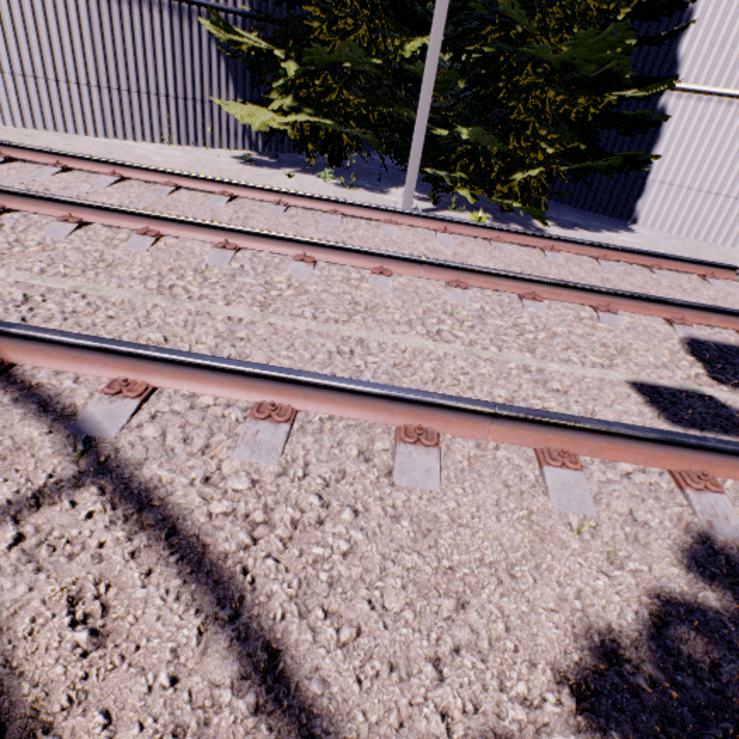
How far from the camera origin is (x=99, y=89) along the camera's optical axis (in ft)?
30.5

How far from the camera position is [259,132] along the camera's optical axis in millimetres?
11155

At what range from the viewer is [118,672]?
1.41 metres

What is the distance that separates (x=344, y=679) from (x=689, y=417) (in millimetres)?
2932

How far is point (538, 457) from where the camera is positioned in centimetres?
243

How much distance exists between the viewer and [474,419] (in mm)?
2501

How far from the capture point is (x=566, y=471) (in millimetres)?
2357

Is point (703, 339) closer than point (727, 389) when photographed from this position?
No

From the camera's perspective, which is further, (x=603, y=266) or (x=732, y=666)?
(x=603, y=266)

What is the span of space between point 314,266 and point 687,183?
31.4ft

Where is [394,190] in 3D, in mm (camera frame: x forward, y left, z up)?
(9546, -538, 3883)

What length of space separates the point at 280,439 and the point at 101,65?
1072cm

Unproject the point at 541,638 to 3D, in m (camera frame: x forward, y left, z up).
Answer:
(1.66, -0.63, -0.97)

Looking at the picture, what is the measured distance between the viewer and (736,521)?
2.25 meters

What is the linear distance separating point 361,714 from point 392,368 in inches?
80.4

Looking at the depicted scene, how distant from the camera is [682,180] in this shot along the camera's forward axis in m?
9.54

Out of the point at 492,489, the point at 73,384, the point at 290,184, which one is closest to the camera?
the point at 492,489

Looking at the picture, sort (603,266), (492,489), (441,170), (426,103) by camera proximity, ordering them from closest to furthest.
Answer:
(492,489) → (603,266) → (426,103) → (441,170)

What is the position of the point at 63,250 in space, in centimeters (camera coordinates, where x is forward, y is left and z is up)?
(413, 277, 109)

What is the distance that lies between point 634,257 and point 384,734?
22.4ft

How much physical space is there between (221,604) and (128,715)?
0.37 metres

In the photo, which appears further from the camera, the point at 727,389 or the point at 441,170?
the point at 441,170

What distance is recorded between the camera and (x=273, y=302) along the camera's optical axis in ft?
12.9
